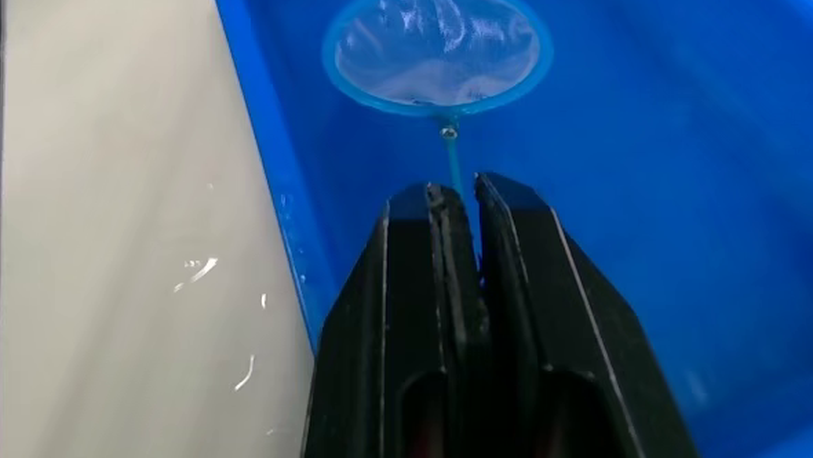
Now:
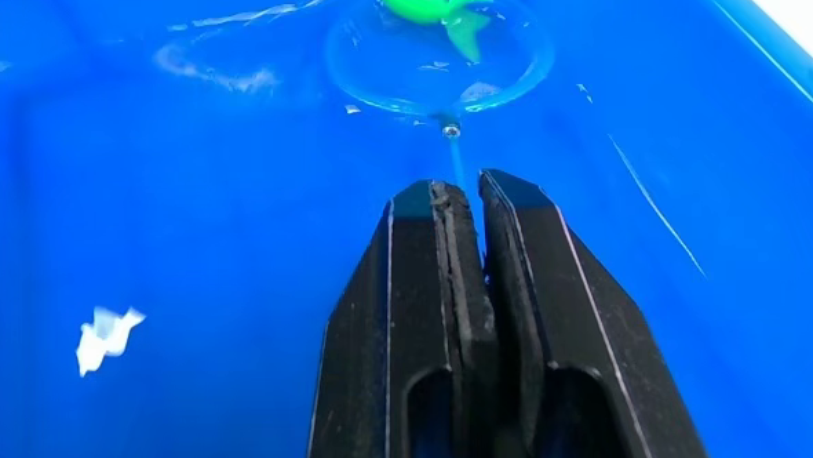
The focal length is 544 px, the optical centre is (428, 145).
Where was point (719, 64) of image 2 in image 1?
out of view
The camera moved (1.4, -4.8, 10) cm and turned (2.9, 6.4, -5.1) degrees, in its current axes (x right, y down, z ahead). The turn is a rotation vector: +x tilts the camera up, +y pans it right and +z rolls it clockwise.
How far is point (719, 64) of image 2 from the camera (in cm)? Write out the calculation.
In image 1: out of view, so can't triangulate
Depth by eye ≈ 14.0 cm
